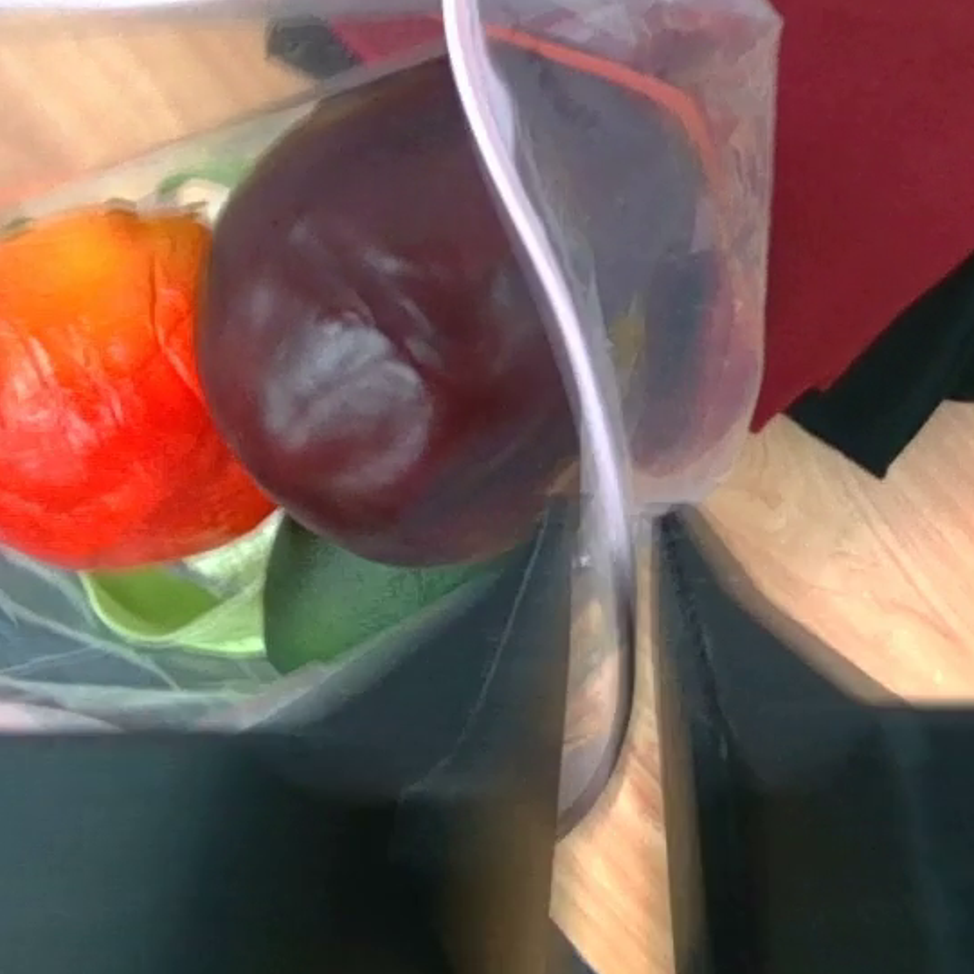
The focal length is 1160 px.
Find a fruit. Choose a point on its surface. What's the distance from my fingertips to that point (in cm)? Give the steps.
Where the fingertips would meet: at (610, 519), depth ≈ 14.9 cm
Fruit: at (81, 467), depth ≈ 19.8 cm
Ahead = object depth - fingertip depth = 19.8 - 14.9 = 4.9 cm
Right of the fingertips ≈ -9.1 cm
Down from the fingertips ≈ -0.3 cm
Total distance = √(ahead² + right² + down²) = √(4.9² + (-9.1)² + (-0.3)²) = 10.3 cm
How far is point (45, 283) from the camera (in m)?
0.197
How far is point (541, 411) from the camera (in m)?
0.163
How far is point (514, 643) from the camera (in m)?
0.095
